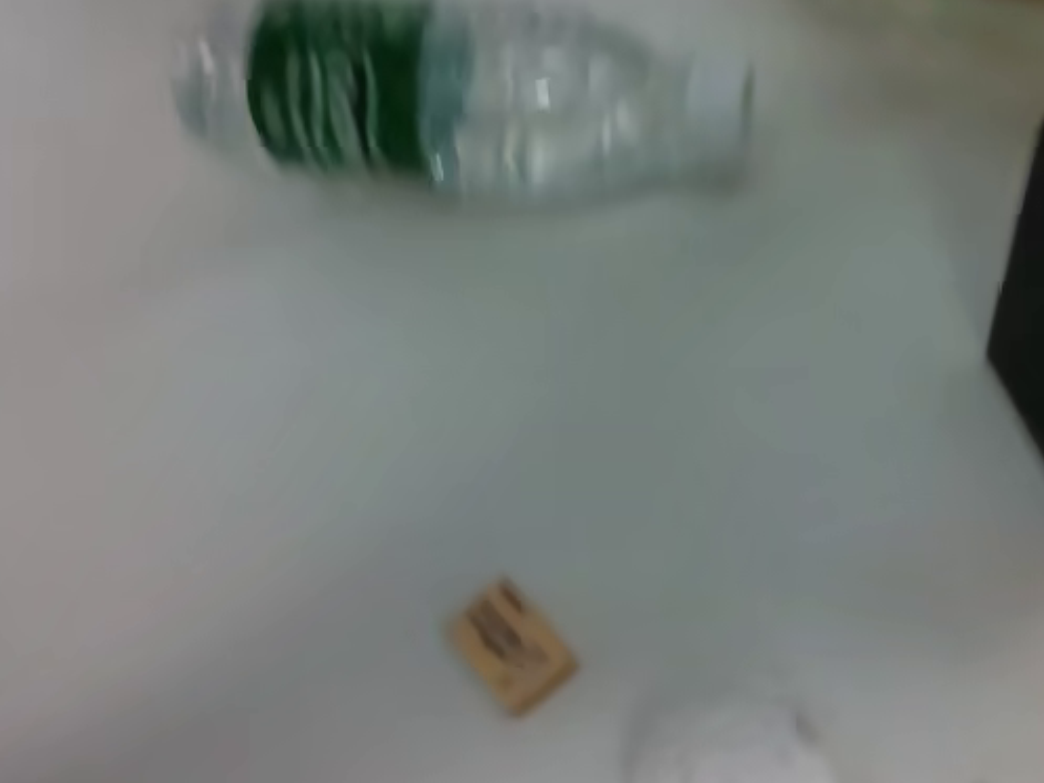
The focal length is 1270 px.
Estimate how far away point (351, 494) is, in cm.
38.1
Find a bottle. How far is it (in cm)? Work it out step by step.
Pixel: (456, 89)
Edges: (175, 69), (750, 126)
Size in the image = sqrt((750 - 175)^2 + (126 - 69)^2) = 578 px
Real size: about 19.8 cm
Distance from the camera = focal length * real size / size in the image = 1270 * 19.8 / 578 = 43.5 cm
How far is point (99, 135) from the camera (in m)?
0.470
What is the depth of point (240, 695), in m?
0.355
